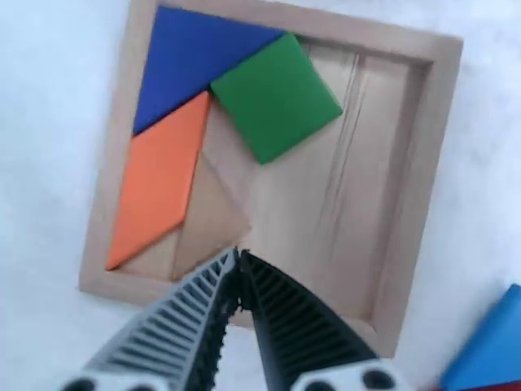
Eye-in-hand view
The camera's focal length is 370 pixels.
(1) To grasp the green square at (275, 96), what opening width is needed? Tell me briefly.
Solution: The estimated width of the green square at (275, 96) is 40 millimeters.
(2) How much distance separates the camera from the big blue triangle at (196, 61)? Tell me briefly.
Solution: The big blue triangle at (196, 61) lies at roughly 153 millimeters from the camera.
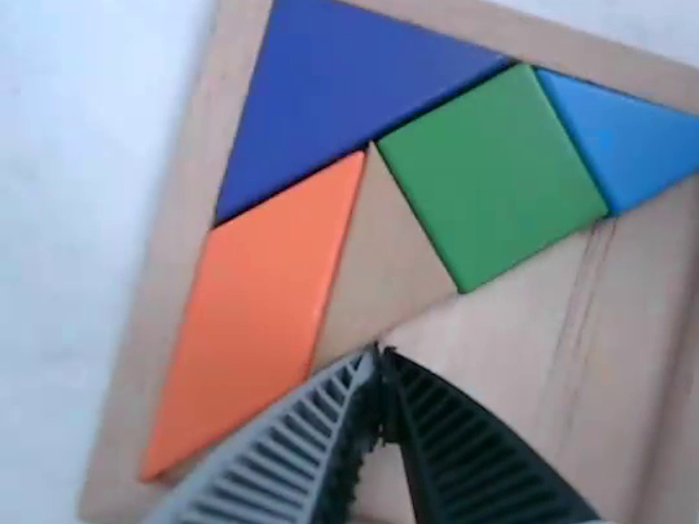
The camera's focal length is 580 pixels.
(3) How much distance separates the camera from the orange parallelogram at (253, 318)? Tell me briefly.
Solution: The orange parallelogram at (253, 318) lies at roughly 117 millimeters from the camera.
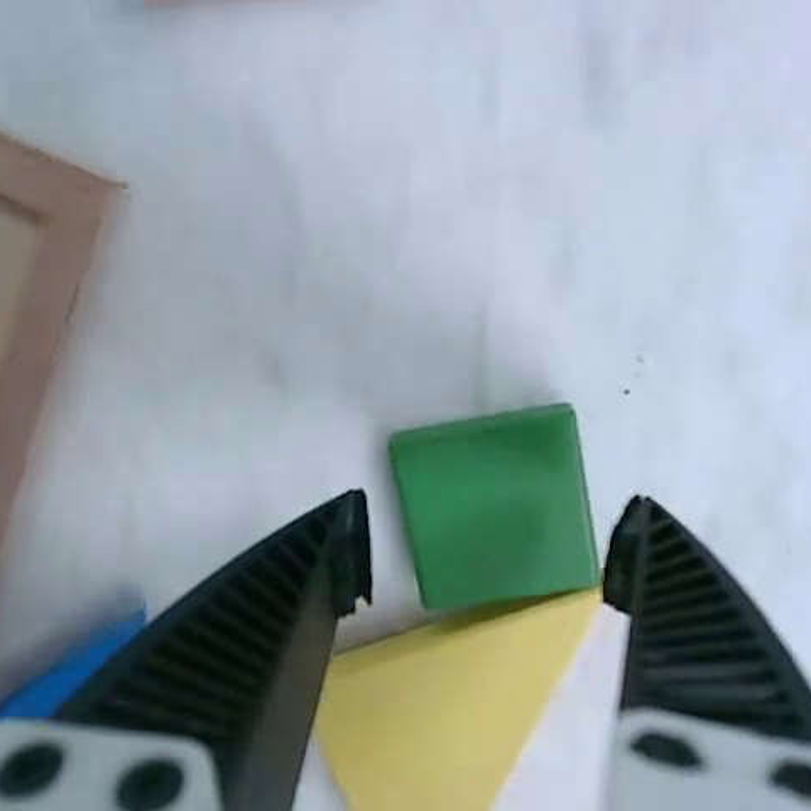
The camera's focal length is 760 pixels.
(4) How much distance separates the camera from the green square at (497, 504)? Tell me briefly.
Solution: The green square at (497, 504) lies at roughly 151 millimeters from the camera.
